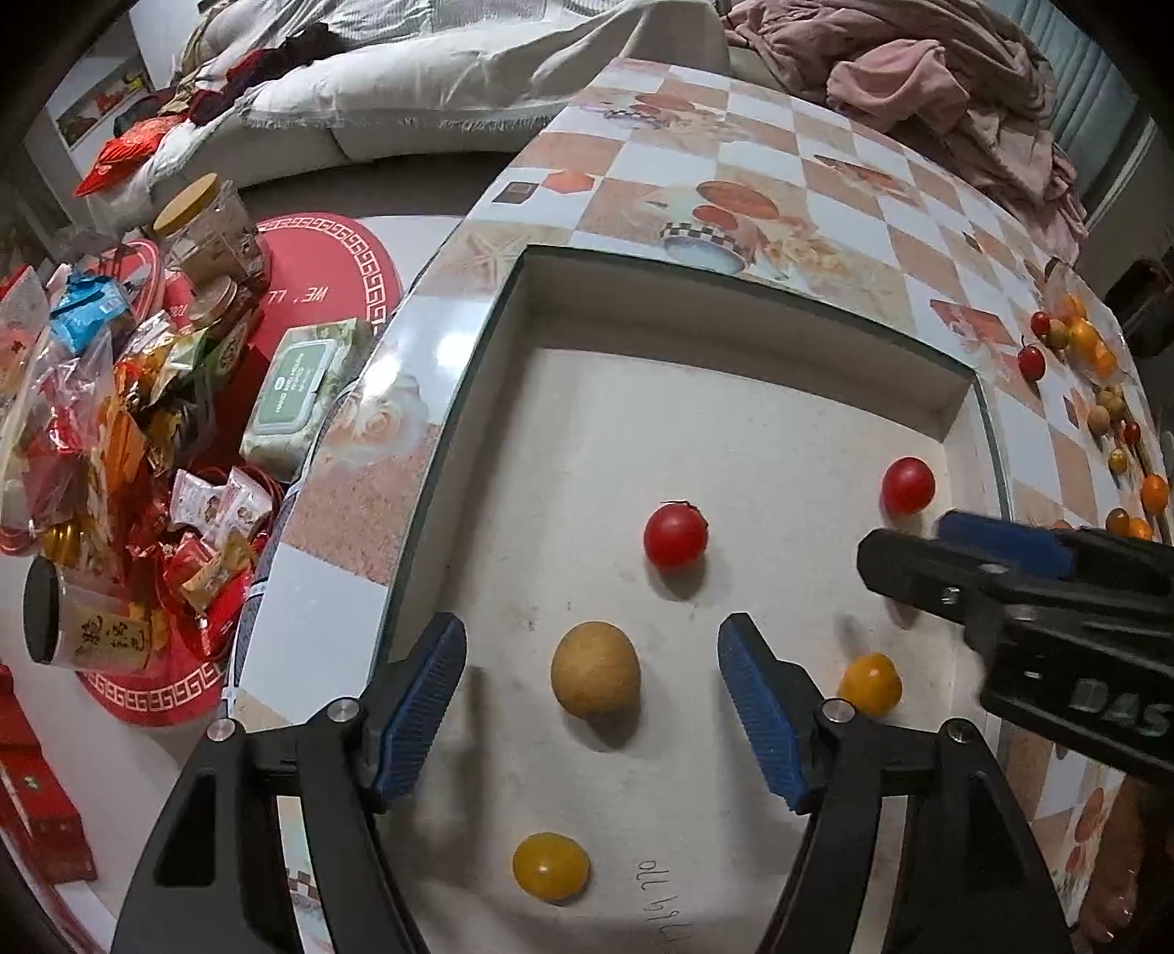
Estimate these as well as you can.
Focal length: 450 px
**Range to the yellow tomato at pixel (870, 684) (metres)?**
Close to 0.114 metres.

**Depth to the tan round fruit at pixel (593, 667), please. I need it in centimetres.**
Depth: 11.0 centimetres.

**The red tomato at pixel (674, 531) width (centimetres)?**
About 1.9 centimetres.

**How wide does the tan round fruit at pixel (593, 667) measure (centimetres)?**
Somewhere near 2.3 centimetres.

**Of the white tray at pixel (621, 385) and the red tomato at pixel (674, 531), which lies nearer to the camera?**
The closer one is the red tomato.

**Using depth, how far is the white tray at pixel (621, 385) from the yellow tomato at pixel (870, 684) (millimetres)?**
Estimated: 139 millimetres.

